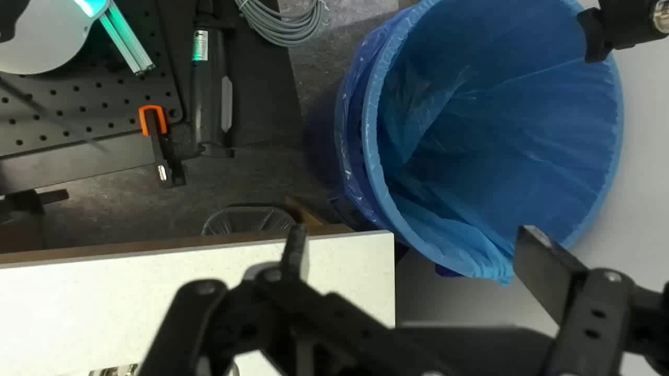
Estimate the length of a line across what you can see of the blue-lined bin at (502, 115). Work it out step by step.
Real span ≈ 56.6 cm
Opposite edges: (335, 142), (621, 142)
Span in the image = 621 − 335 = 286 px
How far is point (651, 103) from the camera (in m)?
0.717
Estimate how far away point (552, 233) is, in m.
0.816
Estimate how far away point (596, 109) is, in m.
0.789
